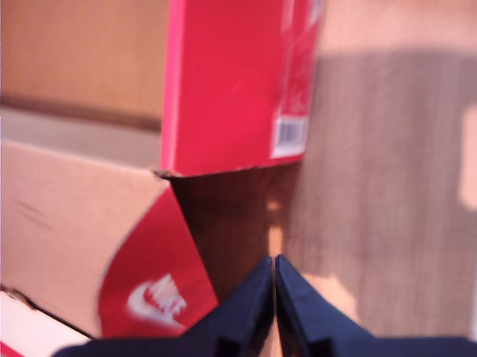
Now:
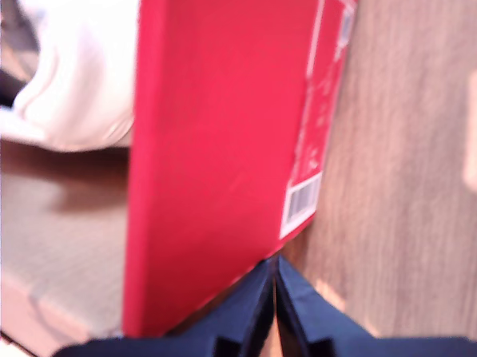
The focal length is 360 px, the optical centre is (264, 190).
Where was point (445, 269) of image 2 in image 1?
[398, 232]
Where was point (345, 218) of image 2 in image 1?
[320, 195]
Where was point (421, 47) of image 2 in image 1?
[373, 57]
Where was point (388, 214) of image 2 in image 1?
[353, 189]
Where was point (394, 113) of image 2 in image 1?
[355, 108]
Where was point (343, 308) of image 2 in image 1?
[319, 272]
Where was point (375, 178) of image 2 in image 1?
[343, 160]
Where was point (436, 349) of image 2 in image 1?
on the gripper
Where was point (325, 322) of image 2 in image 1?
on the gripper
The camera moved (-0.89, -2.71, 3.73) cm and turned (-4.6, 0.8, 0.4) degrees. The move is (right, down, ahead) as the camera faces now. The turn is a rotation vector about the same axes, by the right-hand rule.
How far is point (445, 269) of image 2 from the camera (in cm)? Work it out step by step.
Match in image 1: (398, 232)
Lens distortion: small
With the camera's turn undone = (398, 232) rotated by (4.6, -0.8, -0.4) degrees = (392, 202)
Parallax in y = 202 − 269 = -67 px
Pixels from centre = 202 − 190 = 12 px
Depth = (focal length × move down − pixels from centre × move ahead) ÷ parallax = (360 × (-2.71) − 12 × 3.73) ÷ (-67) = (-975.6 − 44.76) ÷ (-67) = -1020.36 ÷ (-67) = 15.2 cm
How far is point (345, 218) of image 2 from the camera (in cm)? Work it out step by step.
Match in image 1: (320, 195)
Lens distortion: small
With the camera's turn undone = (320, 195) rotated by (4.6, -0.8, -0.4) degrees = (315, 166)
Parallax in y = 166 − 218 = -52 px
Pixels from centre = 166 − 190 = -24 px
Depth = (focal length × move down − pixels from centre × move ahead) ÷ parallax = (360 × (-2.71) − (-24) × 3.73) ÷ (-52) = (-975.6 − (-89.52)) ÷ (-52) = -886.08 ÷ (-52) = 17.0 cm
